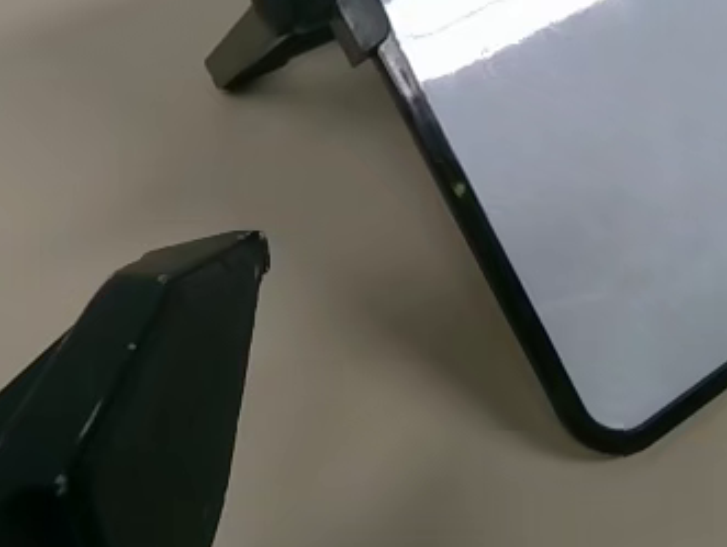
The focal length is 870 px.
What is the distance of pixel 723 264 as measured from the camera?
0.179m

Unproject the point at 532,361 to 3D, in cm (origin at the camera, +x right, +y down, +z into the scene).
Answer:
(3.4, 1.7, 17.2)

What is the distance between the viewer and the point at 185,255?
3.62 inches

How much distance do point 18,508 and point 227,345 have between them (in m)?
0.033

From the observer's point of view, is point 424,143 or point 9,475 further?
point 424,143

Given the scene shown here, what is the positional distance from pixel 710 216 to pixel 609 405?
1.84 inches

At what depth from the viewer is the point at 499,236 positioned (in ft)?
0.557

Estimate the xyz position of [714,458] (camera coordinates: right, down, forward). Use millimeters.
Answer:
(74, 39, 179)

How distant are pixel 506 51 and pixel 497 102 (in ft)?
0.036

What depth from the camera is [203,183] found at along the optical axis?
24.6 cm

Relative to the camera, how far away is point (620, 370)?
0.173m

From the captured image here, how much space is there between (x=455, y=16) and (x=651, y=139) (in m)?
0.049

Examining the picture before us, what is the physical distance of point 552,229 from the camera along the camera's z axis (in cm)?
17.2

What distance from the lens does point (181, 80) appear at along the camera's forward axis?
0.884 ft

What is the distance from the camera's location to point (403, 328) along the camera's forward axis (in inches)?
8.32

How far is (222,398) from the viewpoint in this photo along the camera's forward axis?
0.093 m

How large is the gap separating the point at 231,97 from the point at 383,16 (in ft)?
0.355

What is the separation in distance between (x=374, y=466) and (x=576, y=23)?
10.4cm

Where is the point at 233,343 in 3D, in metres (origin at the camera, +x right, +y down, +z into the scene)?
(-0.013, 0.007, 0.097)
